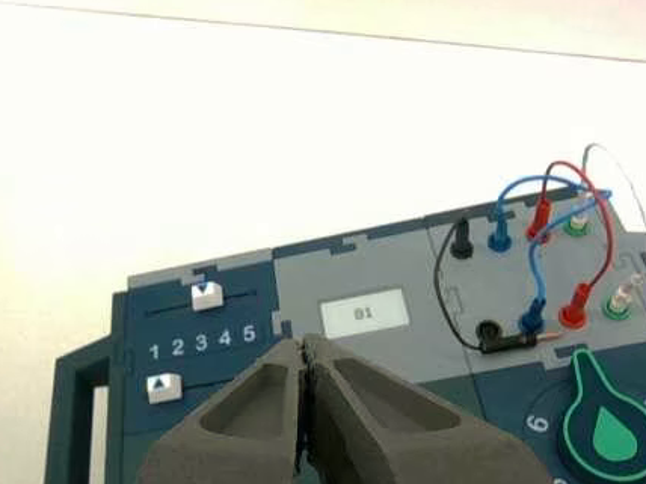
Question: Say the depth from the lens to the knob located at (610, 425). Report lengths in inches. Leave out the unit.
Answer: 12.1

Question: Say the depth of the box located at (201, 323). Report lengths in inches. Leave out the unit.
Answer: 15.4

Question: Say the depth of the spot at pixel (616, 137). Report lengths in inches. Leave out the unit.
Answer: 20.9

